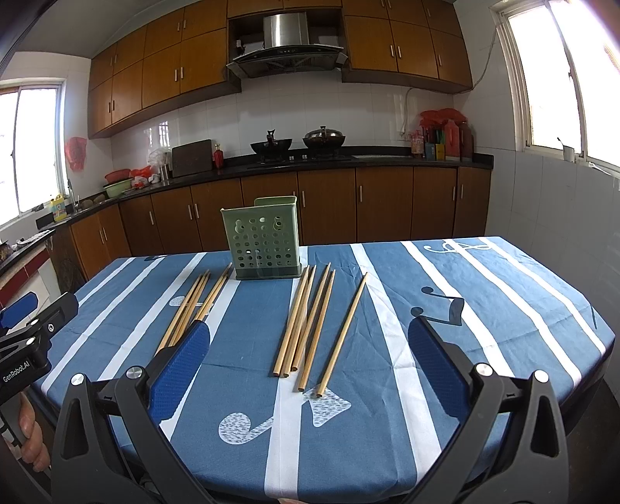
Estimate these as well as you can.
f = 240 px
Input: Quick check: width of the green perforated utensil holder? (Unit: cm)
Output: about 13.1 centimetres
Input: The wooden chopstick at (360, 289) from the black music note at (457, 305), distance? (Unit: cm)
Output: about 17.1 centimetres
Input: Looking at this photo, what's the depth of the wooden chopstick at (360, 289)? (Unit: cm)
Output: about 39.9 centimetres
